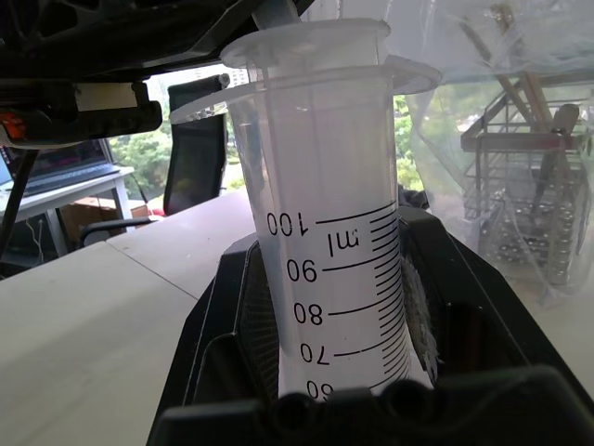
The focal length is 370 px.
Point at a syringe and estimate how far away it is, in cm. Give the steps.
Pixel: (325, 232)
Endpoints: (279, 341), (314, 20)
Apparent span = sqrt((314 - 279)**2 + (341 - 20)**2) = 323 px
Actual span ~ 7.1 cm
Depth = focal length * actual span / apparent span = 370 * 7.1 / 323 = 8.1 cm
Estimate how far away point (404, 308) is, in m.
0.09
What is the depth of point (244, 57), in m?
0.07
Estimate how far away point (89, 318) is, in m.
0.35
